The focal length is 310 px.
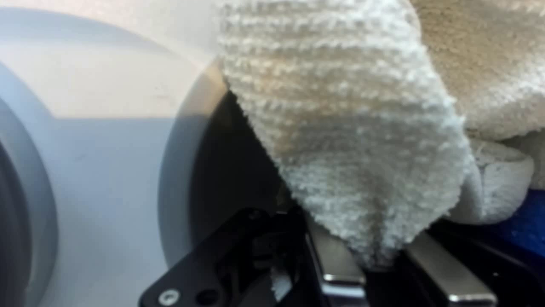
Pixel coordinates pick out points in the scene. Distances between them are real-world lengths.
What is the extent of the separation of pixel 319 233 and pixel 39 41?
10.9 cm

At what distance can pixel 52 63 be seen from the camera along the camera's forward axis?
0.339ft

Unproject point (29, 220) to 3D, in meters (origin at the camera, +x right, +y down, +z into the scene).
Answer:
(-0.091, 0.024, 0.116)

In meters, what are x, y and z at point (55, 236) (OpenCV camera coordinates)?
(-0.084, 0.031, 0.120)

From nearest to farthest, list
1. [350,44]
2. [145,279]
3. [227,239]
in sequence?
[350,44] < [227,239] < [145,279]

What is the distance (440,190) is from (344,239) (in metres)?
0.03

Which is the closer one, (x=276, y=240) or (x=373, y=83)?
(x=373, y=83)

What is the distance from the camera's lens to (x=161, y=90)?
0.10 metres

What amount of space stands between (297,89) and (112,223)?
8.8 centimetres

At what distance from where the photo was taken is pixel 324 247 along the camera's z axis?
0.09m

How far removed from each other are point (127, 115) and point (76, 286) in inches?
2.97

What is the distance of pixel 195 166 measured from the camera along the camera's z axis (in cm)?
11.2

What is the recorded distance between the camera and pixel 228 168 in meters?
0.11

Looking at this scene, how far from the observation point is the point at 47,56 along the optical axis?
0.337 ft

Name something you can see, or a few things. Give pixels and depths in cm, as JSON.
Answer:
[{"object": "cloth", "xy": [353, 128], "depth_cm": 8.2}]

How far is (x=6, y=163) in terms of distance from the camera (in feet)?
0.36

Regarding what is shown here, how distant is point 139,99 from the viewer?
10.6cm

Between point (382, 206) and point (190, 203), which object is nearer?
point (382, 206)
